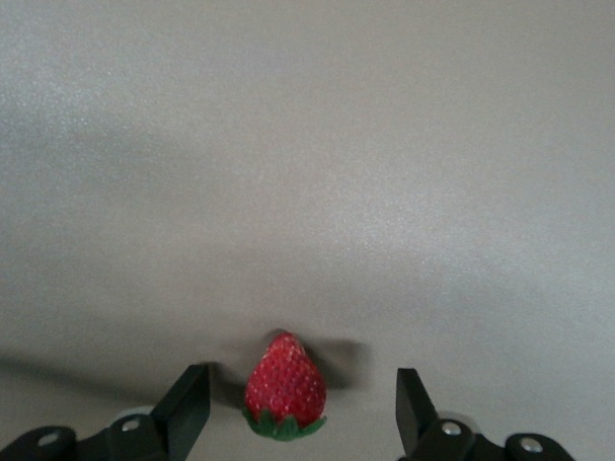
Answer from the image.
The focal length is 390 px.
The fingertips will meet the carried strawberry @ (x=287, y=389) after a gripper-frame move of 0.3 centimeters to the left, 1.7 centimeters up and 3.0 centimeters back.
